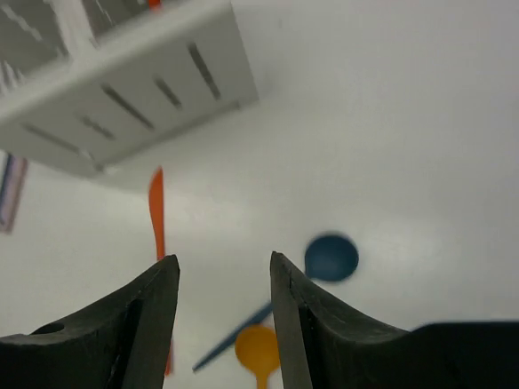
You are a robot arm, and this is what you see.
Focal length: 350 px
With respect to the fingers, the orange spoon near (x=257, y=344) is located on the right.
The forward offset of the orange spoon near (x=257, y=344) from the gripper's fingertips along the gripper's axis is 2.4cm.
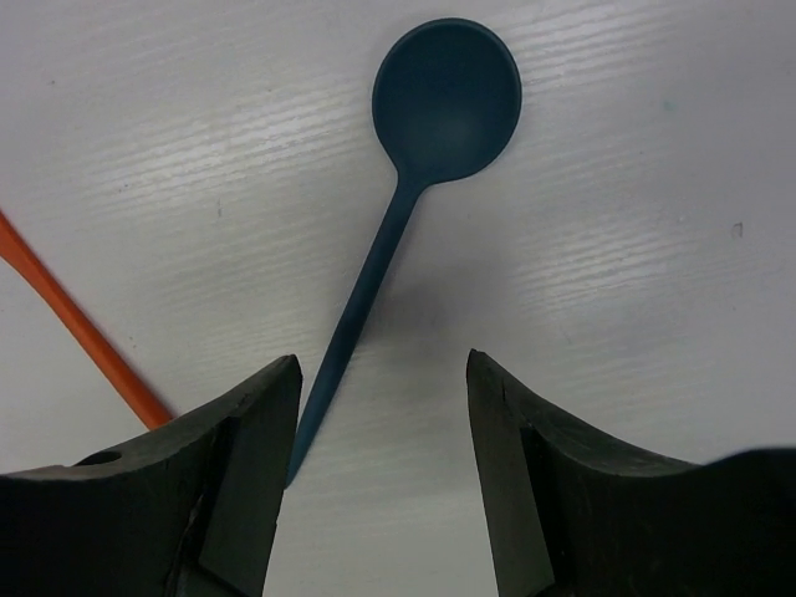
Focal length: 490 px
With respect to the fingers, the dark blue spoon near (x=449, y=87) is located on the right.
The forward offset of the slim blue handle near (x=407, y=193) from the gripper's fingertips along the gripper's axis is 4.0cm.
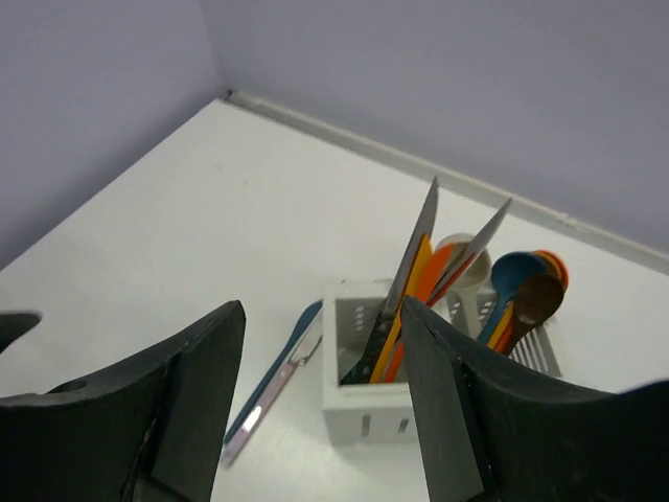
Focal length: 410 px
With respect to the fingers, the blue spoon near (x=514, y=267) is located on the right.
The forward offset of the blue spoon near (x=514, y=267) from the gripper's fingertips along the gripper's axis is 11.5cm.
